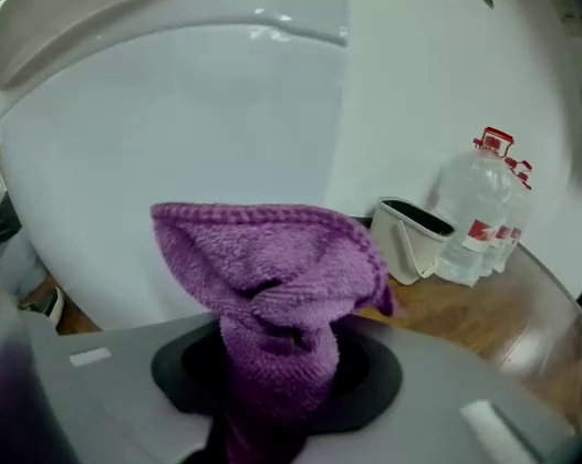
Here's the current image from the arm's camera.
Work out how far the bunched cloth at pixel (271, 278) is from the camera's viewpoint. Answer in cm. Format: JSON
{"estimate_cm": 6}
Would you say the spot at pixel (195, 220) lies more than 8.6 cm from where the camera is? Format: JSON
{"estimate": false}
Compared with the spot at pixel (282, 276), is the spot at pixel (413, 254) farther from the camera? Format: JSON
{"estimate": true}
I'd like to know the distance between the bunched cloth at pixel (271, 278) and the white pail at pixel (413, 239). Answer in cm. Format: JSON
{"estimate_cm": 47}
